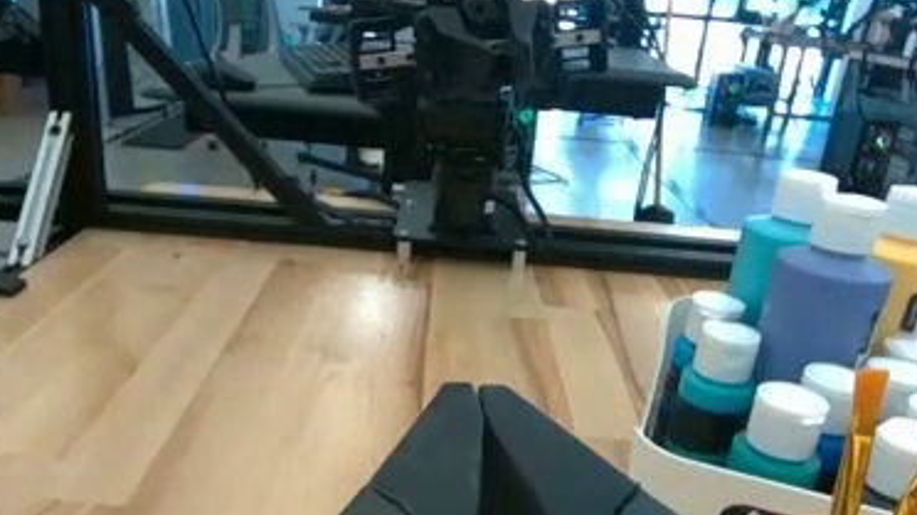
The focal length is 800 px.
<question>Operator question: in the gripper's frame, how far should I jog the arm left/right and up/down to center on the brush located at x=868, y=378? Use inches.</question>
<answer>right by 3.9 in, then down by 0.9 in</answer>
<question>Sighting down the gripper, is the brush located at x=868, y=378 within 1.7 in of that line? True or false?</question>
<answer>false</answer>
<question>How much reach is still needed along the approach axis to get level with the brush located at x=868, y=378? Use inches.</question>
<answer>about 3.1 in</answer>
